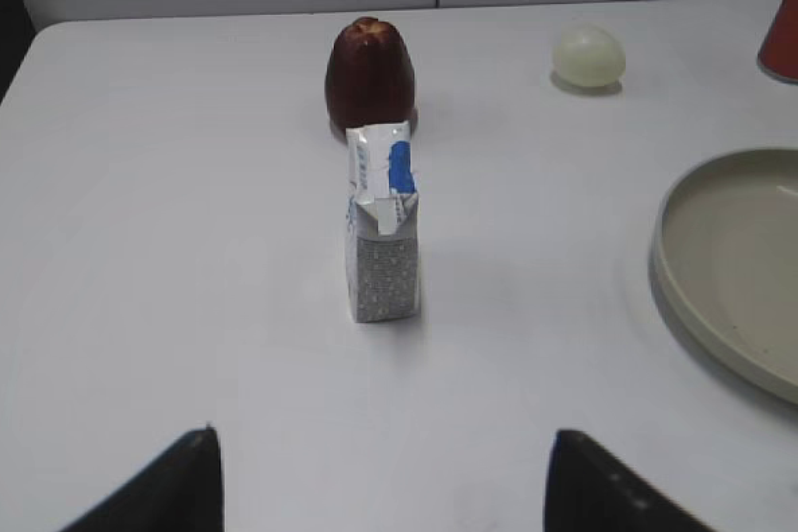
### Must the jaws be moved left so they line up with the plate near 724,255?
Nope

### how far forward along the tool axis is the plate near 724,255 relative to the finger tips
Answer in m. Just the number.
0.336

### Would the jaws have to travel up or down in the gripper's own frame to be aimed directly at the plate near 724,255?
down

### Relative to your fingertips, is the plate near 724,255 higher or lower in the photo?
Higher

